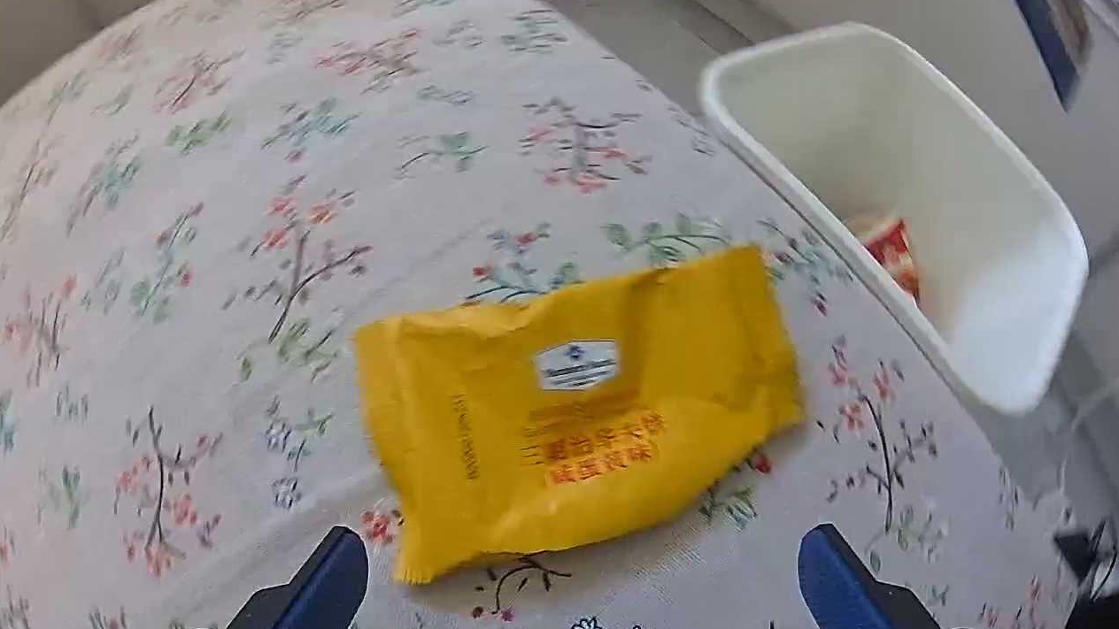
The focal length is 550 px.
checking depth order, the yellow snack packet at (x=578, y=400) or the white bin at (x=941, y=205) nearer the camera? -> yellow snack packet
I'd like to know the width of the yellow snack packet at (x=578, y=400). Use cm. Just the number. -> 7.1
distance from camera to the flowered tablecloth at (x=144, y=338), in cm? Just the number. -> 15.3
